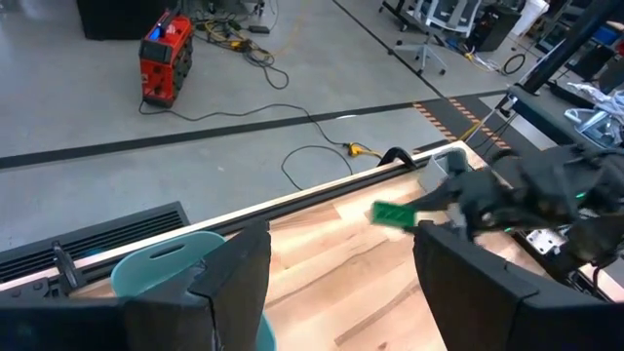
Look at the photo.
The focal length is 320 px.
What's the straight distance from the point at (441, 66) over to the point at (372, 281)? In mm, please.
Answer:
3623 mm
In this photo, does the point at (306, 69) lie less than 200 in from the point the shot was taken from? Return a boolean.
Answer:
True
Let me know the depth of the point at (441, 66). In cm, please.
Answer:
359.9 cm
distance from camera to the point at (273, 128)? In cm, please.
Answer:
208.8 cm
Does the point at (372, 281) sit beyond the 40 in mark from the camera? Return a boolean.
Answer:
False
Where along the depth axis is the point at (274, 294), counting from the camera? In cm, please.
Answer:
50.0 cm
